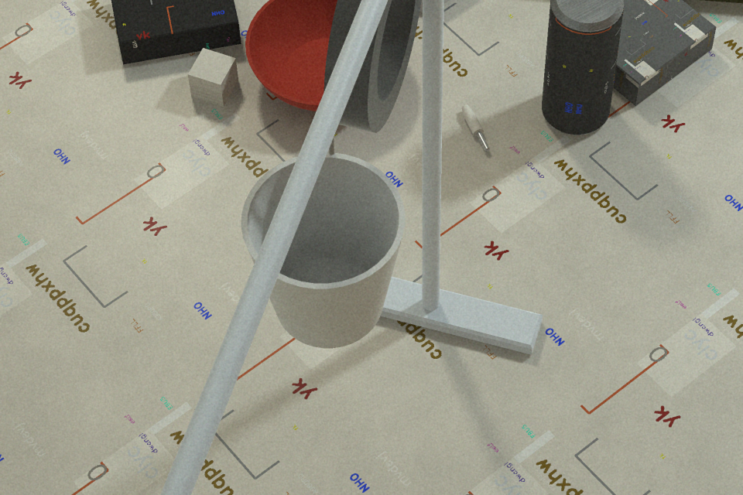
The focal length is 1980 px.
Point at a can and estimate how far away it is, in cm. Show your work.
Pixel: (580, 63)
Opposite edges: (545, 63), (616, 69)
Span in the image = √((616 − 545)² + (69 − 63)²) = 71 px
Real span ≈ 5.3 cm
Depth = focal length × real span ÷ span in the image = 1980 × 5.3 ÷ 71 = 147.8 cm
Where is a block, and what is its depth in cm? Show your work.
Pixel: (213, 76)
Opposite edges: (205, 101), (220, 53)
Span in the image = √((220 − 205)² + (101 − 53)²) = 50 px
Real span ≈ 3.9 cm
Depth = focal length × real span ÷ span in the image = 1980 × 3.9 ÷ 50 = 154.4 cm
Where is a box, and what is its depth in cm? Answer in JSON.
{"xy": [658, 45], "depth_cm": 153.6}
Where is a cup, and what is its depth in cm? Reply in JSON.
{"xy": [331, 249], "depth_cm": 103.1}
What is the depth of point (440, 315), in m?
1.426
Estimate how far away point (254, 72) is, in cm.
151.5
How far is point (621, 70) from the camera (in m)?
1.525
